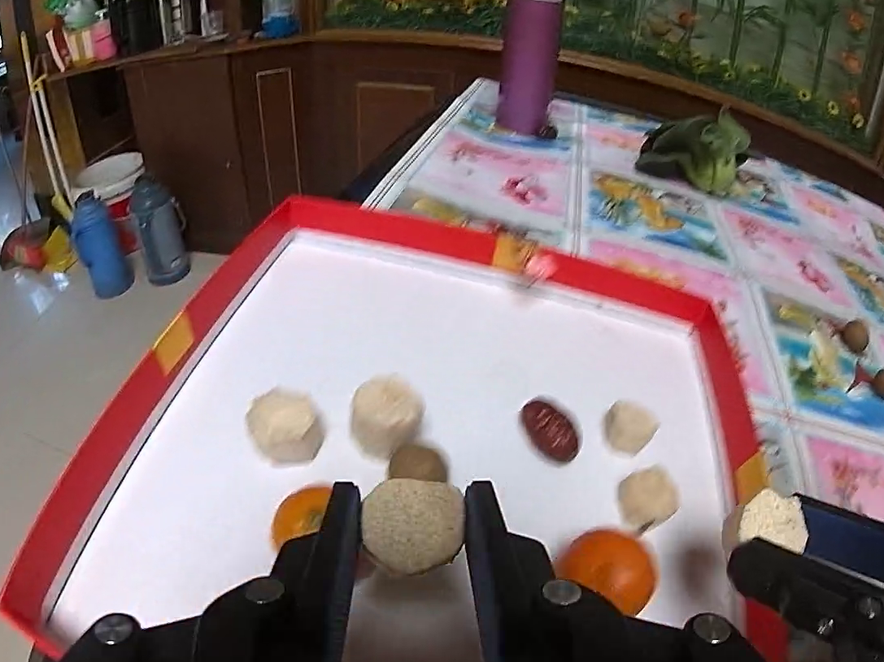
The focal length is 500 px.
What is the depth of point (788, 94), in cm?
92.9
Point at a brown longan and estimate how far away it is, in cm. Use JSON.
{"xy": [415, 461], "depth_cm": 16.5}
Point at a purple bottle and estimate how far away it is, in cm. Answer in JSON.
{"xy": [532, 41], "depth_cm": 41.2}
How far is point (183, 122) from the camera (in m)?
1.233
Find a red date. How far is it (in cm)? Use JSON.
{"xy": [549, 428], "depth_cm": 18.7}
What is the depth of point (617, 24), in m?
0.992
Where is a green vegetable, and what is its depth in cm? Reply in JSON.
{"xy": [698, 151], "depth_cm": 39.1}
